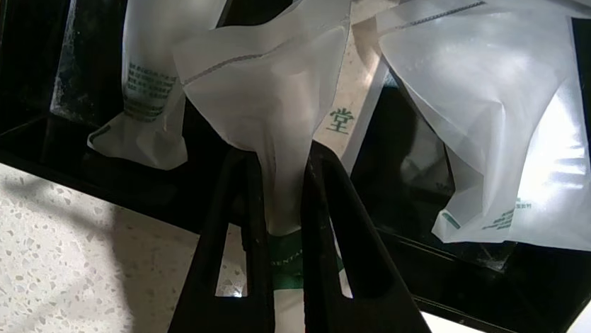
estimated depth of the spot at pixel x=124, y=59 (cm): 15
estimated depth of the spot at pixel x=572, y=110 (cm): 16
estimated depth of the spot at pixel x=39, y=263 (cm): 21
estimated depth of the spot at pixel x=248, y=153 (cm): 13
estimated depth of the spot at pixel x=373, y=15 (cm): 16
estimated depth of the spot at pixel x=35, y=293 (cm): 22
